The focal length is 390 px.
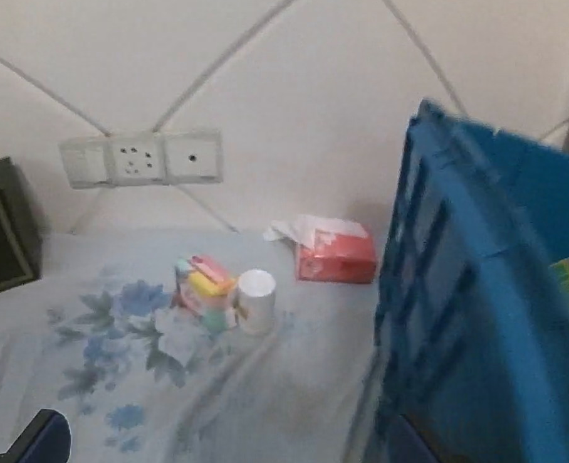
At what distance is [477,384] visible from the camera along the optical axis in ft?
0.491

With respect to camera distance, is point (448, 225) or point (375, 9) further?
point (375, 9)

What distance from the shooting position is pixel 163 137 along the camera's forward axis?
538mm

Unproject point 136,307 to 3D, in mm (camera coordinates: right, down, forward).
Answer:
(-203, 102, 496)

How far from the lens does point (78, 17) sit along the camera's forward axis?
417mm

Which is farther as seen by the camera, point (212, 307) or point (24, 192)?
point (24, 192)

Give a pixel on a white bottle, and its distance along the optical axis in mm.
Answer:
(257,302), 437 mm

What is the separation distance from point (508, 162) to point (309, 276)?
1.057 feet

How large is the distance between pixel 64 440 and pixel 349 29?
20.96 inches

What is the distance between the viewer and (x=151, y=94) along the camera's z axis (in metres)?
0.503

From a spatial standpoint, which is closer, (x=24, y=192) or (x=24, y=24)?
(x=24, y=24)

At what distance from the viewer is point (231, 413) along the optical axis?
0.386m

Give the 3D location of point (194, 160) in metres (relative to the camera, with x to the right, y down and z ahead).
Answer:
(-0.132, -0.108, 0.566)

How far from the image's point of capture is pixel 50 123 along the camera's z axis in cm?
50.0

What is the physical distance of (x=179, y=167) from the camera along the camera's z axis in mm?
568

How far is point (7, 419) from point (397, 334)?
44.5 centimetres

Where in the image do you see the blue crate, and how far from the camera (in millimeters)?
(488, 311), 154 millimeters

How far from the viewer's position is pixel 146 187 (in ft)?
1.930

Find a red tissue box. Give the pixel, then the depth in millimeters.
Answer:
(334,251), 543 millimeters

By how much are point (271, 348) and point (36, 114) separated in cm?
48.9
